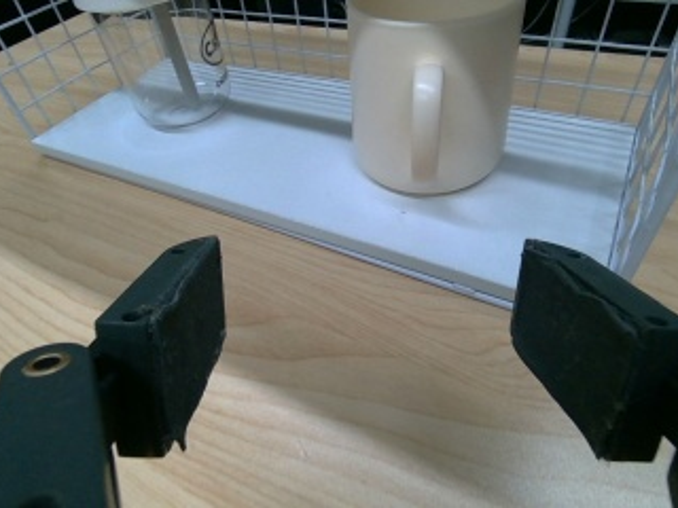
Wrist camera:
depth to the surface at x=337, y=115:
0.318 meters.
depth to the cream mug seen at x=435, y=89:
0.185 meters.
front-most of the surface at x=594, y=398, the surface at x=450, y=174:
The surface at x=594, y=398.
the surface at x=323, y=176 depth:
0.272 meters.
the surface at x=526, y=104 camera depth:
0.330 meters.
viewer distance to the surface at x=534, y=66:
0.367 meters.
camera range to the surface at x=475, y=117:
0.217 meters.
